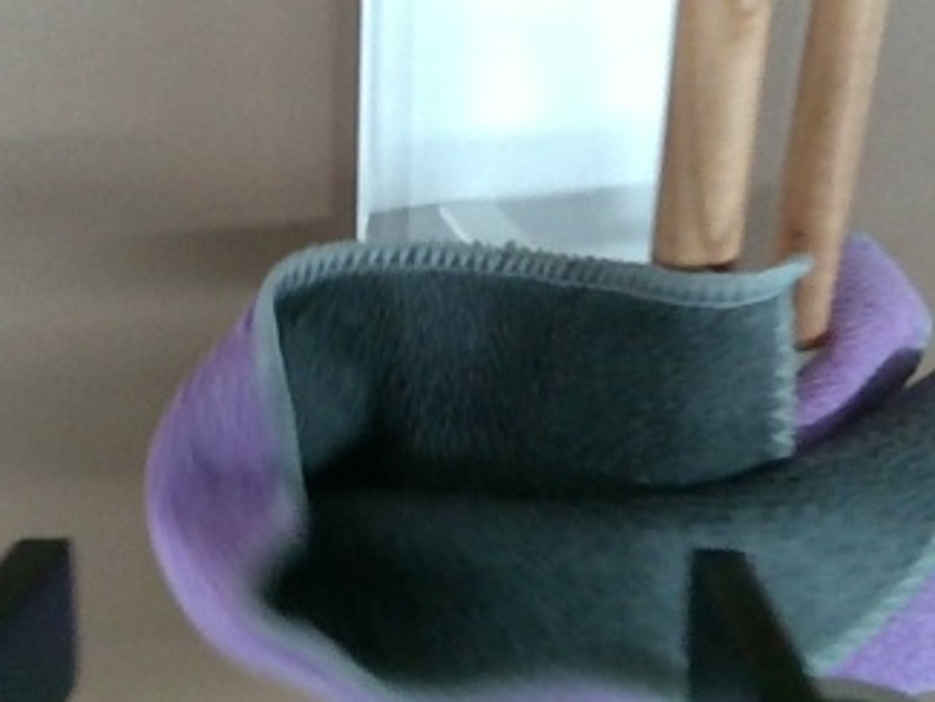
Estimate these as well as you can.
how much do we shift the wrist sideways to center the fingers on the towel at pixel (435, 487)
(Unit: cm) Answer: right 0.7 cm
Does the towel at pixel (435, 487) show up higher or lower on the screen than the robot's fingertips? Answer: higher
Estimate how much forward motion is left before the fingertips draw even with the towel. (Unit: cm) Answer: approximately 3.3 cm
